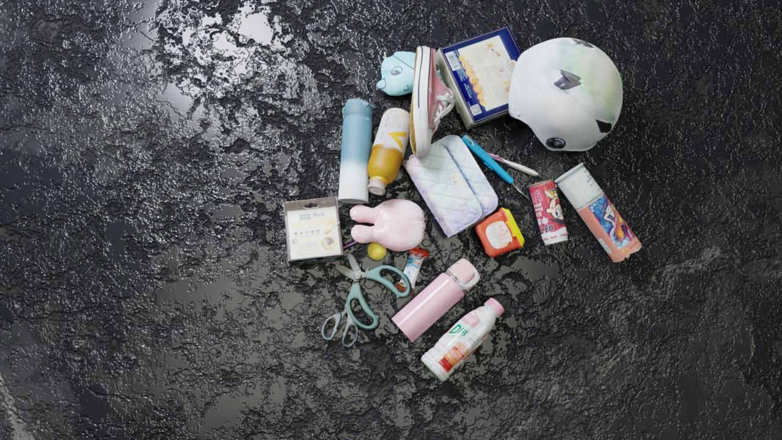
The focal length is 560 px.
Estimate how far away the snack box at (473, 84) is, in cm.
121.2
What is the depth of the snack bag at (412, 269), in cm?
117.9
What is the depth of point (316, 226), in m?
1.13
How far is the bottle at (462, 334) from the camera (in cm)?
115.1
